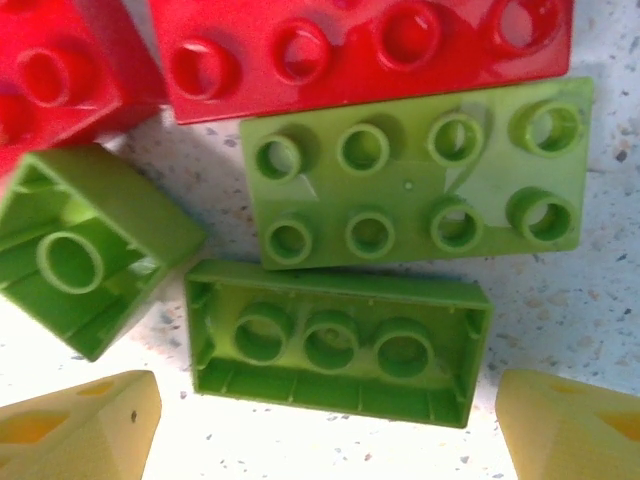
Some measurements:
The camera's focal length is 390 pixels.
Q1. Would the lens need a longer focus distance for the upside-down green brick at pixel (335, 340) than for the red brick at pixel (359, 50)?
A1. Yes

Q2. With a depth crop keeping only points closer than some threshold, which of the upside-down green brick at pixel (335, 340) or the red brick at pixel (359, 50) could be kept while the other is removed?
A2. The red brick

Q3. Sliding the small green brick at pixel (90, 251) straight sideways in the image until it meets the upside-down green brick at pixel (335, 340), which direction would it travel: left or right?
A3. Right

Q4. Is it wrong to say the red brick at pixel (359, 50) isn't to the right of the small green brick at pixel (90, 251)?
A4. Yes

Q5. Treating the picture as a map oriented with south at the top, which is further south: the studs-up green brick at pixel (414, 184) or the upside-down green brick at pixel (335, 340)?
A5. The studs-up green brick

